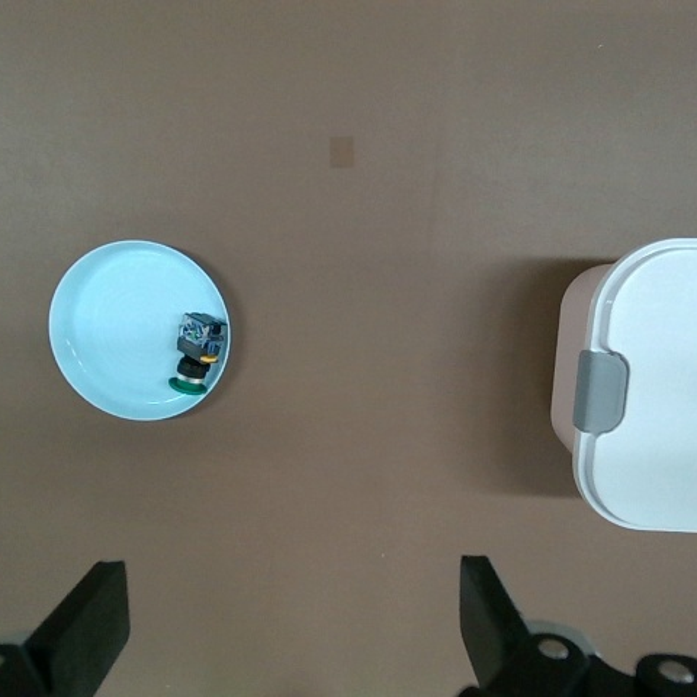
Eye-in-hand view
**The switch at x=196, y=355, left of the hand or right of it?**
left

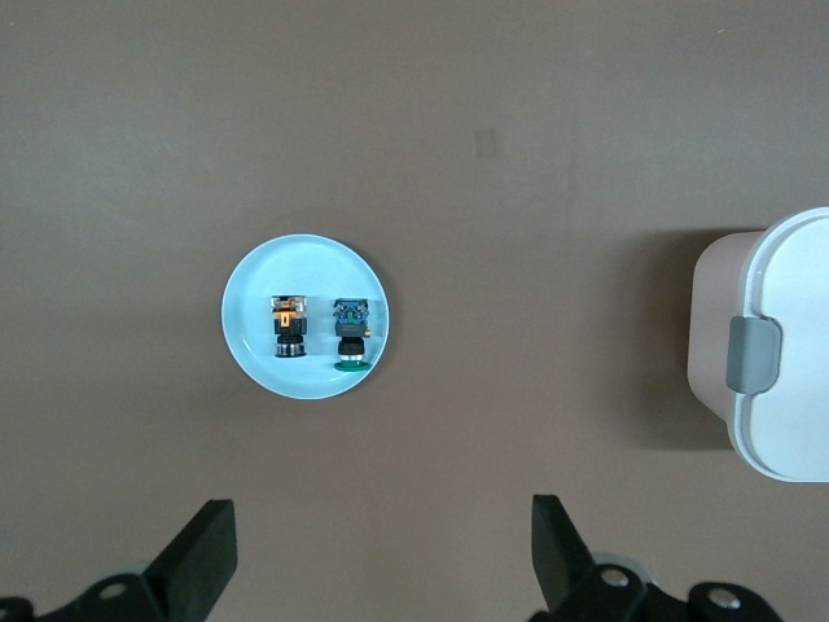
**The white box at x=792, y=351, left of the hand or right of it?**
right

